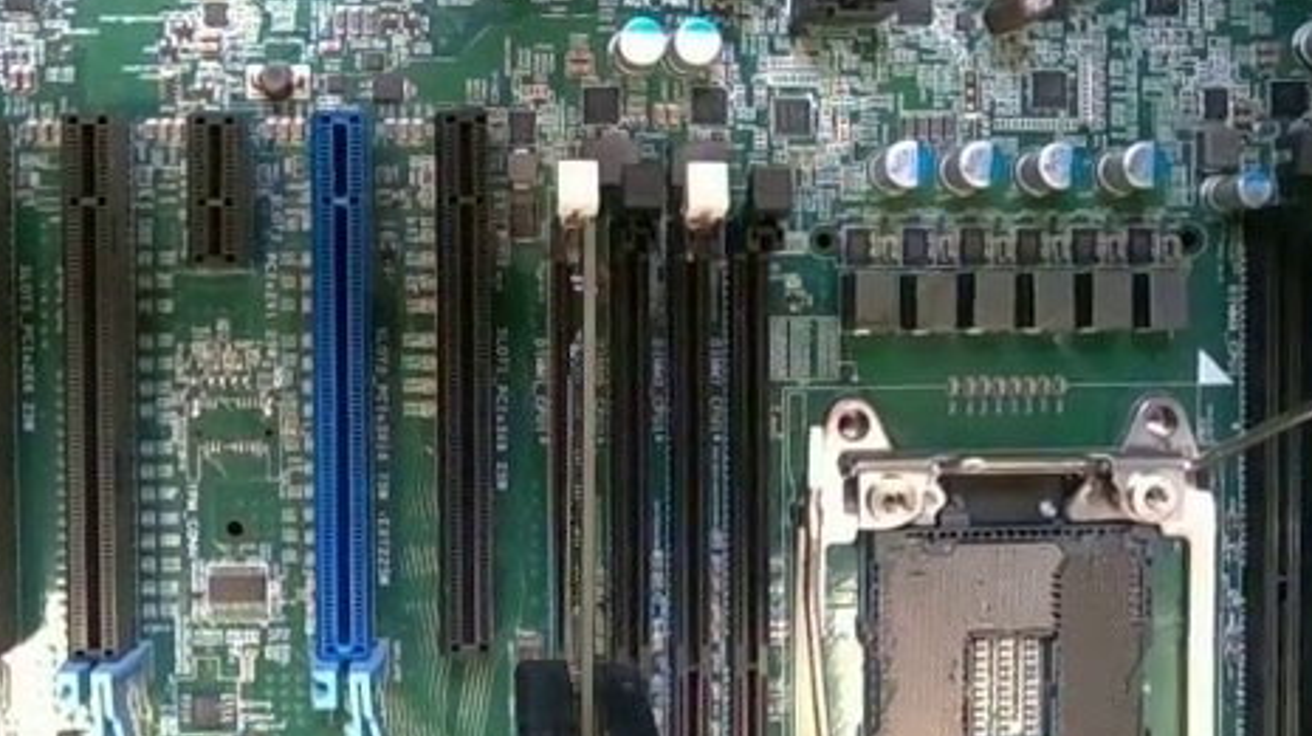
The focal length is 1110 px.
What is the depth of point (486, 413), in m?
0.189
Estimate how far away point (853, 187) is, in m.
0.194
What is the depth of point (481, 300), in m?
0.188
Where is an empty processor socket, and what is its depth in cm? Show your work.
Position in the image: (1005, 641)
Edges: (798, 643), (1216, 639)
Size in the image = sqrt((1216 - 798)**2 + (643 - 639)**2) = 418 px
Real size ~ 7.6 cm
Distance = focal length * real size / size in the image = 1110 * 7.6 / 418 = 20.2 cm
